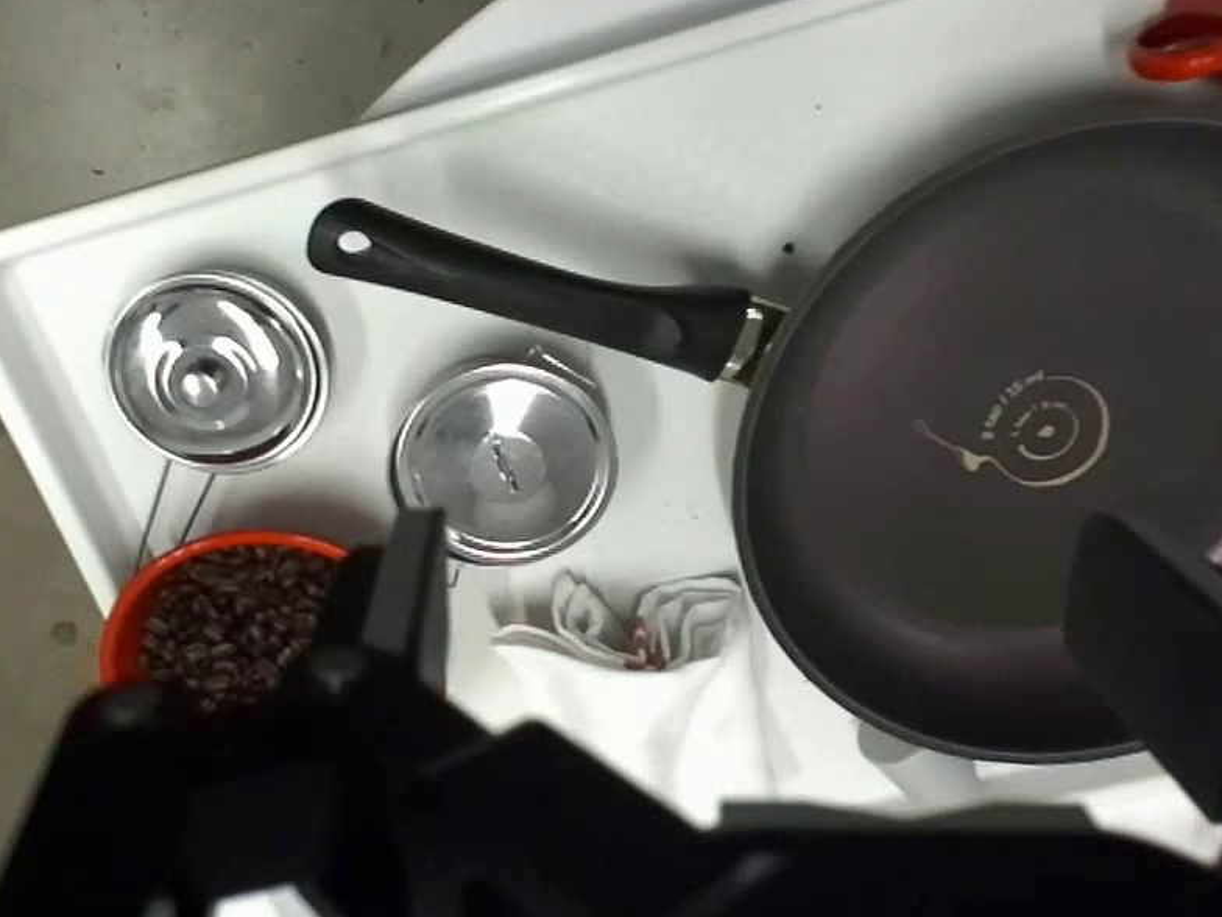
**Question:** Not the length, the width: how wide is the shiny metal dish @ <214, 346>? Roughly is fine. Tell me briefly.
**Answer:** It's about 10 cm across.

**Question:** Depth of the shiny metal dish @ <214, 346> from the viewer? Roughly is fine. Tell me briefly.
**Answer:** 50 cm from the camera.

